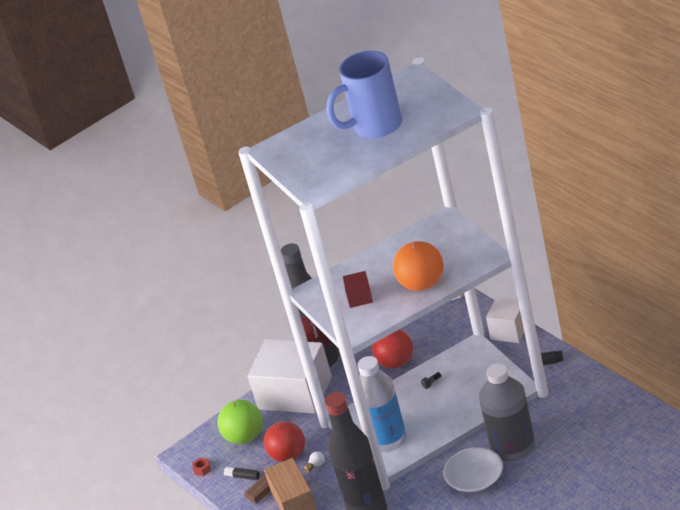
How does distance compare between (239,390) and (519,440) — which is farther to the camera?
(239,390)

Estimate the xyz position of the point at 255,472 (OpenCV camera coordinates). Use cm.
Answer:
(-13.0, 33.5, 306.0)

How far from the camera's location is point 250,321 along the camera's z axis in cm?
459.1

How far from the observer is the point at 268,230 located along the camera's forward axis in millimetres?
2875

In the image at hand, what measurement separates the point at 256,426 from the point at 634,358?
0.79 m

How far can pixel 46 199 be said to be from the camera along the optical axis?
5.15 metres

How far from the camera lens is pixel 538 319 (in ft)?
14.39

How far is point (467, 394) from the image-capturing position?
3.10 meters

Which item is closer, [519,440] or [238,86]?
[519,440]

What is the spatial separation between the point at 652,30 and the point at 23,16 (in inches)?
98.54

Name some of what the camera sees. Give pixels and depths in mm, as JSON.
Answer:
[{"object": "box", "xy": [286, 377], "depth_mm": 3121}, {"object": "cube", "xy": [505, 321], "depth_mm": 3159}]

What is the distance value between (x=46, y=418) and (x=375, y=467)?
1727 millimetres

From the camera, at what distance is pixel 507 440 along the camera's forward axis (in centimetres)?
295.3

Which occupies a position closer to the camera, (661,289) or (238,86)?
(661,289)

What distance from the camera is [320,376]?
10.388 feet

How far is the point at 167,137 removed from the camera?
525.2 centimetres

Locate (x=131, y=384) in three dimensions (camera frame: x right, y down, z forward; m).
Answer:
(-0.472, 0.293, 4.509)

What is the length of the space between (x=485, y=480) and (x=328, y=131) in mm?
583
